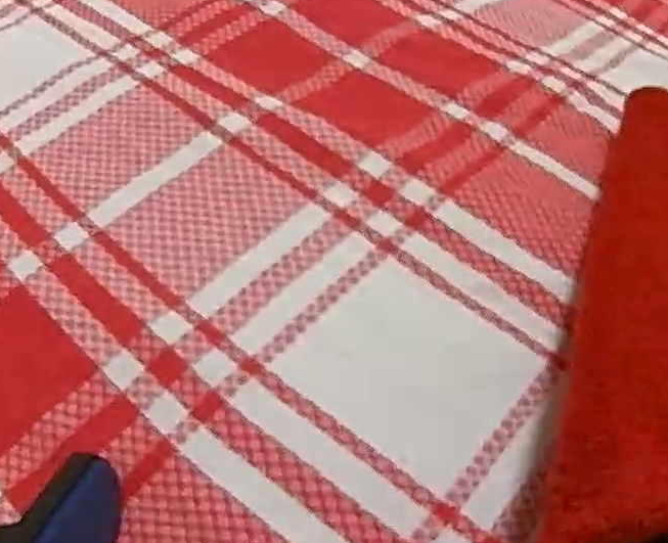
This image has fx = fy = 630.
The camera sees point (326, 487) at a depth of 4.3 inches.
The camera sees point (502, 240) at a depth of 5.9 inches.
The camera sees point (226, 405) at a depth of 4.7 inches.
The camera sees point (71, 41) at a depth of 7.5 inches.
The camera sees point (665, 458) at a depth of 3.7 inches.
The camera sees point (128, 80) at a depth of 7.0 inches.
